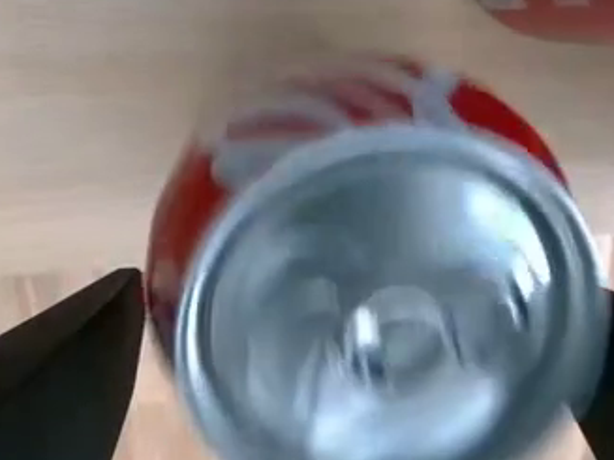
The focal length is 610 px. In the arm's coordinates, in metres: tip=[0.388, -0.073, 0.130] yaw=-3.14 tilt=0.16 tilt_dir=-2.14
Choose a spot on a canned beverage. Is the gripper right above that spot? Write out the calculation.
Canned beverage: pixel (372, 293)
Where the gripper would land: (357, 293)
Error right in the image ≈ -0.003 m
Error up in the image ≈ 0.011 m
Image right, in the arm's axes = (cos(yaw), sin(yaw)) = (cos(-3.14), sin(-3.14)) = (-1.000, -0.002)
Image up, in the arm's axes = (-sin(yaw), cos(yaw)) = (0.002, -1.000)
Move = error right × image right + error up × image up = -0.003 × (-1.000, -0.002) + 0.011 × (0.002, -1.000) = (0.003, -0.011) m
New position = tip + move = (0.388, -0.073) + (0.003, -0.011) = (0.391, -0.084) m
Length of the move = √(0.003² + (-0.011)²) = 0.011 m
Lined up (within 0.02 m)? 0.011 < 0.02, so yes
